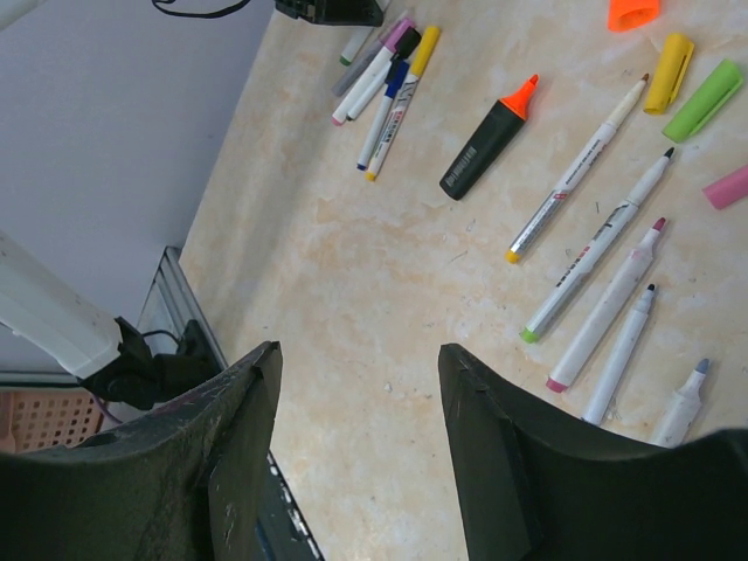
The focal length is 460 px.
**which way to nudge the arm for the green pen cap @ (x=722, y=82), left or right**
right

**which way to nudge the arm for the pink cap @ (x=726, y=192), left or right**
right

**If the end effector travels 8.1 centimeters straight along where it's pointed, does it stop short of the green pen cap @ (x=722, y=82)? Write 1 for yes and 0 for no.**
1

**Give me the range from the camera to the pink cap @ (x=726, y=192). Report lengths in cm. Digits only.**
22.2

